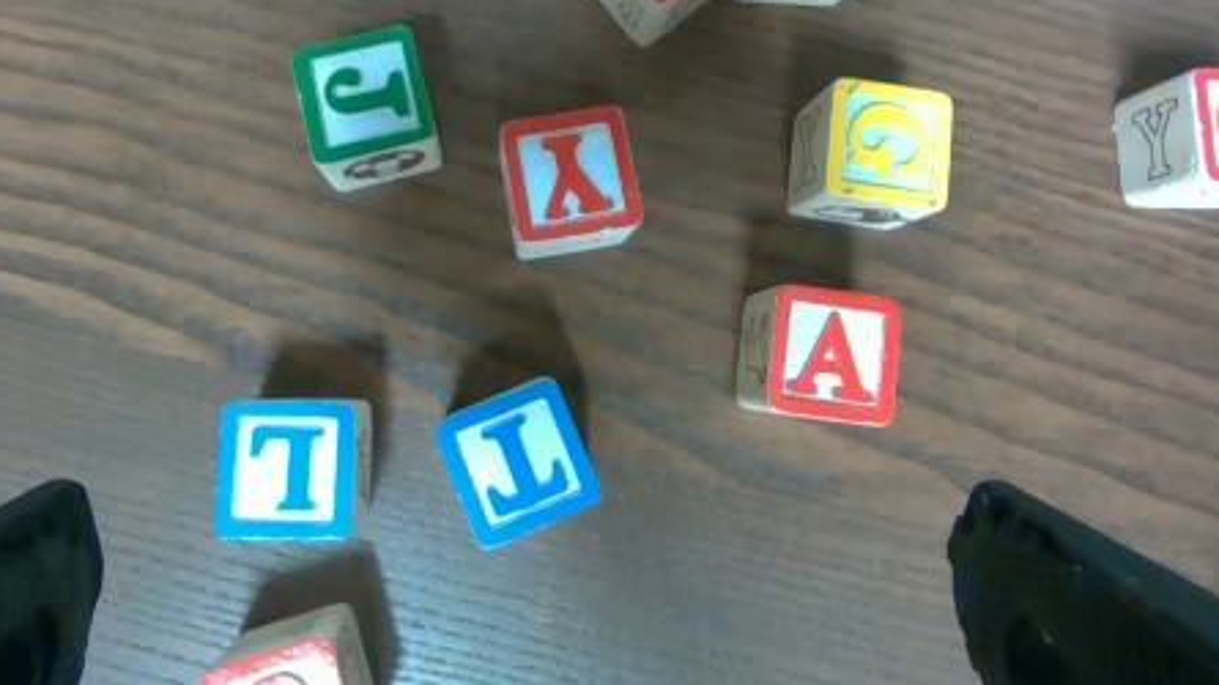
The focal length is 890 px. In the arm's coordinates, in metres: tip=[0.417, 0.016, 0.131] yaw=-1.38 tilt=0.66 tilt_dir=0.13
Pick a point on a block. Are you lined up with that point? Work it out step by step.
Block: pixel (521, 469)
Spot straight below the gripper: (490, 465)
Offset right in the image ≈ 0.007 m
Offset up in the image ≈ 0.000 m
Image right, in the arm's axes = (cos(yaw), sin(yaw)) = (cos(-1.38), sin(-1.38)) = (0.190, -0.982)
Image up, in the arm's axes = (-sin(yaw), cos(yaw)) = (0.982, 0.190)
Move = offset right × image right + offset up × image up = 0.007 × (0.190, -0.982) + 0.000 × (0.982, 0.190) = (0.001, -0.007) m
Goal = tip + move = (0.417, 0.016) + (0.001, -0.007) = (0.418, 0.009) m
Length of the move = √(0.001² + (-0.007)²) = 0.007 m
Lined up (within 0.02 m)? 0.007 < 0.02, so yes
